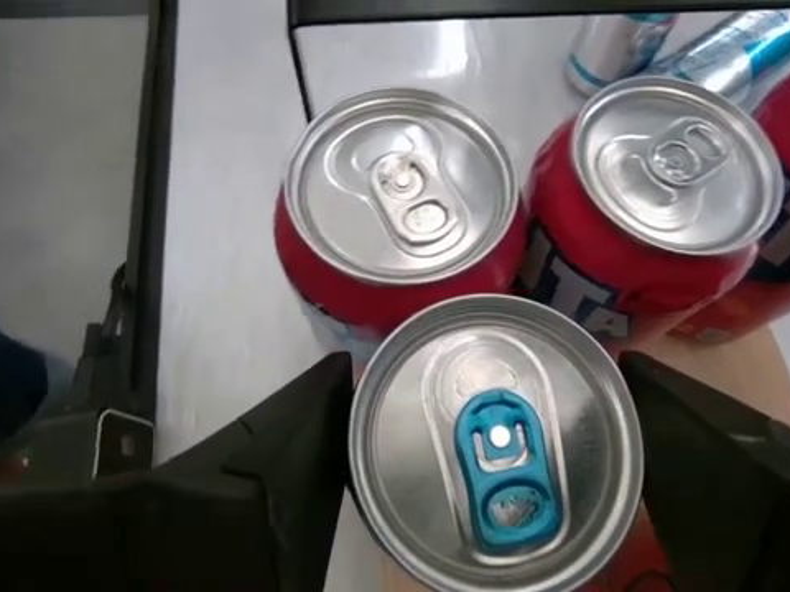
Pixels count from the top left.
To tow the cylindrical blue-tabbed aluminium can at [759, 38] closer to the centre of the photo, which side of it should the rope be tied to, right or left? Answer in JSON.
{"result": "left"}
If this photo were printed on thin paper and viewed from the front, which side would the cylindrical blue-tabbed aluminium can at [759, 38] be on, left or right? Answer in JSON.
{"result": "right"}
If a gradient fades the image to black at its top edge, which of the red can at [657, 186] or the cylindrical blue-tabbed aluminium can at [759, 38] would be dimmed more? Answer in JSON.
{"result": "the cylindrical blue-tabbed aluminium can"}
